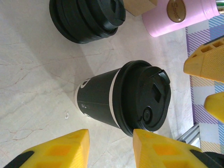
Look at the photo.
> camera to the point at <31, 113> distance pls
17.5 cm.
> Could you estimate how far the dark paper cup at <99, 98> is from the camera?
15.4 cm.
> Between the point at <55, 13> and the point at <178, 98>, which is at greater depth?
The point at <178, 98>.
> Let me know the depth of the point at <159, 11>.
33.6 cm.
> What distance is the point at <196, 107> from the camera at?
66.9 cm.
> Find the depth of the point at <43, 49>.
19.0 cm.
